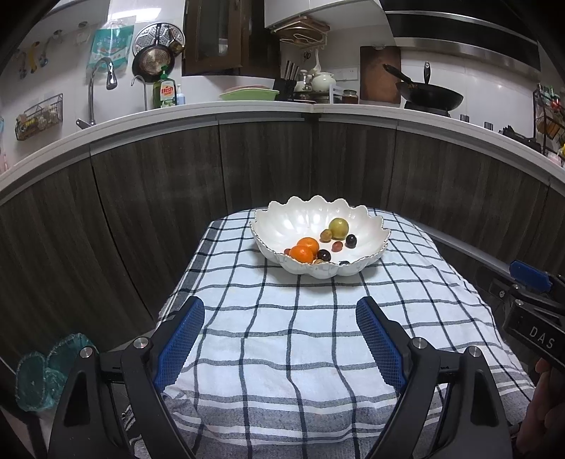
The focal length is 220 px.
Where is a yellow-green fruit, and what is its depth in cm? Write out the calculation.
Location: (338, 227)
Endpoints: (335, 218), (343, 239)
Size in the image = √((343 − 335)² + (239 − 218)²) = 22 px
Physical size ≈ 4.9 cm
Depth = focal length × physical size / size in the image = 220 × 4.9 / 22 = 49.0 cm
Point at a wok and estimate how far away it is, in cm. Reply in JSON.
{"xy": [424, 94], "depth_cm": 56.3}
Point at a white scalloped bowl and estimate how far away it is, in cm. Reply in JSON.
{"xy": [277, 228], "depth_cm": 49.6}
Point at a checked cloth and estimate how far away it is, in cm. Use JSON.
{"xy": [279, 375], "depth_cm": 22.1}
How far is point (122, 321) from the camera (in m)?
0.570
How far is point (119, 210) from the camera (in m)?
0.475
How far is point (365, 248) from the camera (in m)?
0.434
